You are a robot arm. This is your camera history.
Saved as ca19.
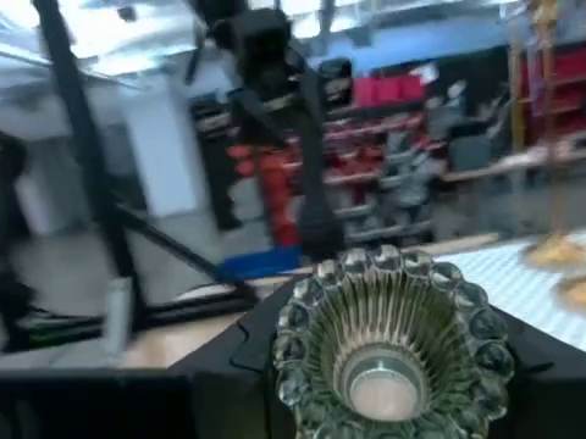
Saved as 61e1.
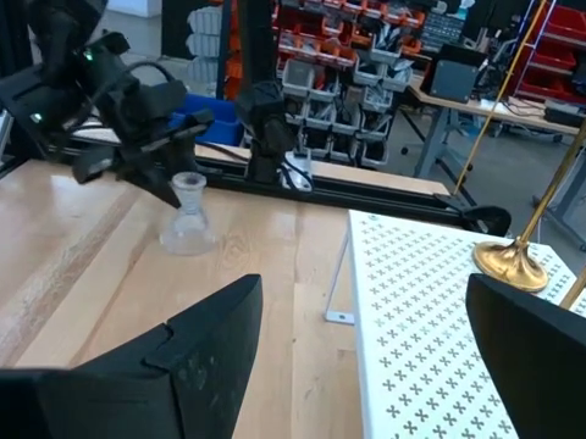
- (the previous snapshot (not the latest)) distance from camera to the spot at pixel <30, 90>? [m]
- 4.13 meters
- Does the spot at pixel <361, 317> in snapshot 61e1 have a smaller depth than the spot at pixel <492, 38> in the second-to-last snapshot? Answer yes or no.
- Yes
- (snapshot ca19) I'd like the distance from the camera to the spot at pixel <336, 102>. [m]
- 0.45 meters
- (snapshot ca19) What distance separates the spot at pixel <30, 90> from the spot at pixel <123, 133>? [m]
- 0.90 meters
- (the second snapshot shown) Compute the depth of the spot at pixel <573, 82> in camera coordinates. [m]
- 3.97 meters
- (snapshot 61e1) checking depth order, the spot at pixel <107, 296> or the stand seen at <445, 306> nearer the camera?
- The stand seen at <445, 306>
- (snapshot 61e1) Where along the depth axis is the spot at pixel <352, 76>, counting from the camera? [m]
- 2.13 meters
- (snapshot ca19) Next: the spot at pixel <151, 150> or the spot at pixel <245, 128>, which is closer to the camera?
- The spot at pixel <245, 128>
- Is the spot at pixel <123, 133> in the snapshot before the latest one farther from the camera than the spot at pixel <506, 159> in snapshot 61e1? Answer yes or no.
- Yes
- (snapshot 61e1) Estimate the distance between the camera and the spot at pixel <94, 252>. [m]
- 0.48 meters
